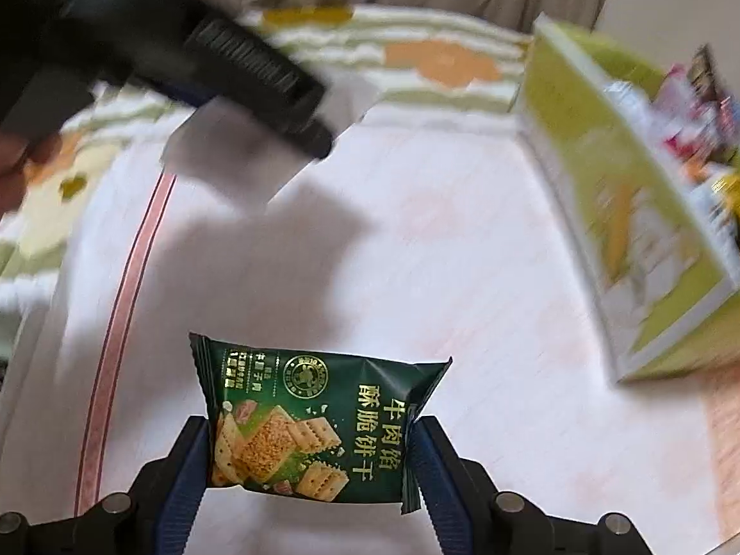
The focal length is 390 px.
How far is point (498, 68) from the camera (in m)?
0.76
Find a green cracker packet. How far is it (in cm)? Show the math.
Pixel: (314, 426)
Endpoints: (305, 498), (320, 352)
Span in the image = sqrt((320 - 305)^2 + (498 - 352)^2) = 147 px
Actual span: about 4.5 cm
Distance = focal length * actual span / span in the image = 390 * 4.5 / 147 = 11.9 cm
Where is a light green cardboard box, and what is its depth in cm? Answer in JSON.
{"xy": [623, 209], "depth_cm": 17.4}
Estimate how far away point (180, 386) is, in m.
0.22
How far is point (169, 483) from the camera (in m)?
0.08
